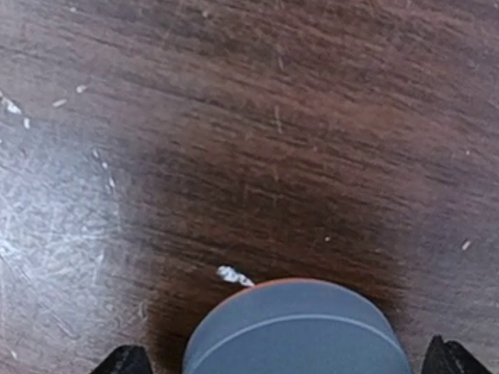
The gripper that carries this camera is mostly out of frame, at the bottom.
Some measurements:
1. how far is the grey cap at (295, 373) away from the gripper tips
~0.8 cm
